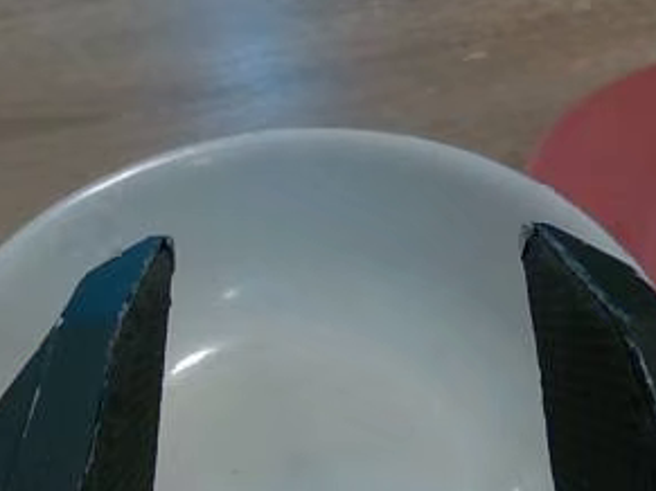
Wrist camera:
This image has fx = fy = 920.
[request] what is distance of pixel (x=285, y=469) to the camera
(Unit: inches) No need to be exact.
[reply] 8 inches
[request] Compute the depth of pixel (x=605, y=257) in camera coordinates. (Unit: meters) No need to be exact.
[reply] 0.10 meters
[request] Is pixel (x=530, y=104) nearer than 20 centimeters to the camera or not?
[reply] no
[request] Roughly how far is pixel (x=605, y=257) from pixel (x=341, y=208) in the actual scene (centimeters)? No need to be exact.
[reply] 14 centimeters
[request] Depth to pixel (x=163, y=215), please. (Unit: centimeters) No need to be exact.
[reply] 24 centimeters
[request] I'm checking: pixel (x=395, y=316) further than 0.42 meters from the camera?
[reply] no
